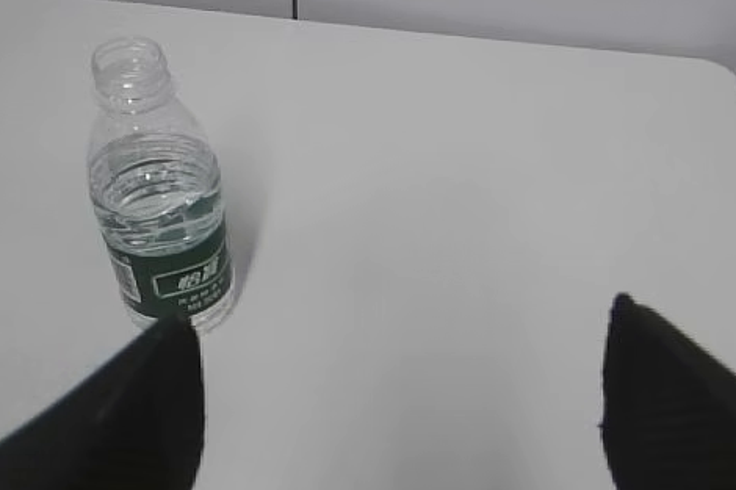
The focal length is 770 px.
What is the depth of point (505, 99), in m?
0.592
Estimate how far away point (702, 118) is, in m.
0.599
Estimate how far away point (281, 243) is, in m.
0.472
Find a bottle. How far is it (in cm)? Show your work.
Position in the image: (152, 163)
Edge pixels: (92, 195), (219, 176)
Apparent size = √((219 - 92)² + (195 - 176)²) = 128 px
Physical size ≈ 5.6 cm
Depth = focal length × physical size / apparent size = 770 × 5.6 / 128 = 33.7 cm
